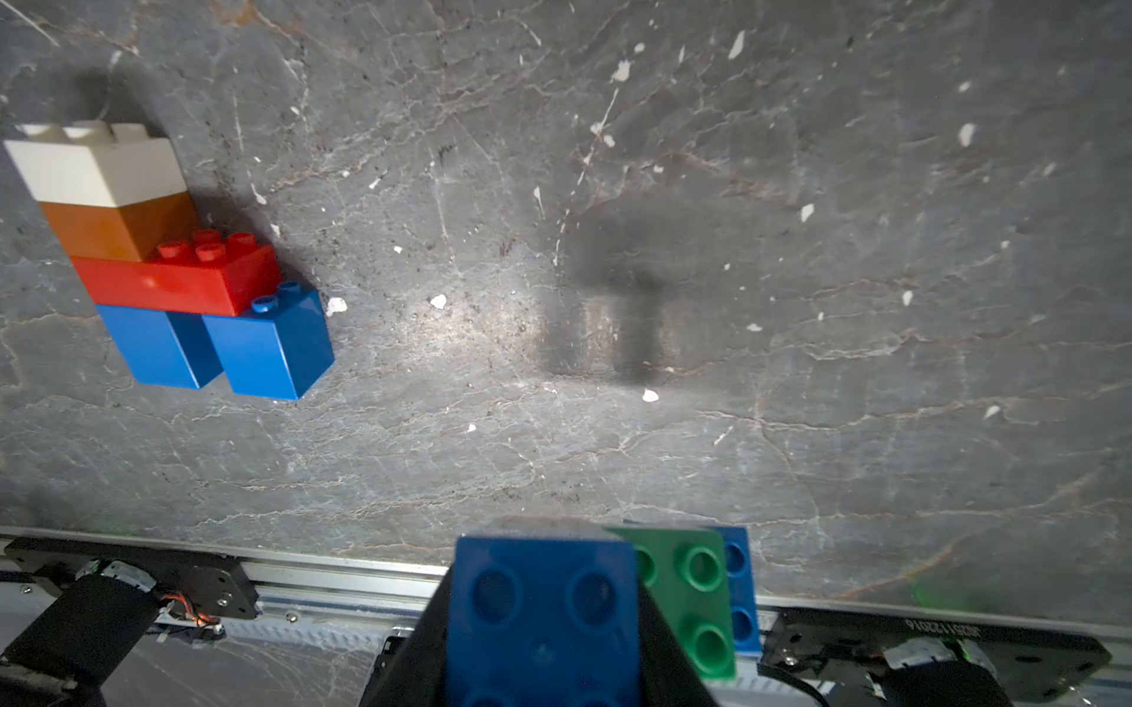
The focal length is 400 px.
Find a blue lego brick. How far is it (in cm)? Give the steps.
Location: (544, 644)
Edges: (449, 621), (637, 621)
Apparent span = 637 − 449 = 188 px
Real span ≈ 3.2 cm
Distance = focal length × real span ÷ apparent span = 400 × 3.2 ÷ 188 = 6.8 cm
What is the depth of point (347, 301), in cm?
19.0
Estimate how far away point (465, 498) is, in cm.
25.2
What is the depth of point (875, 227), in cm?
15.3
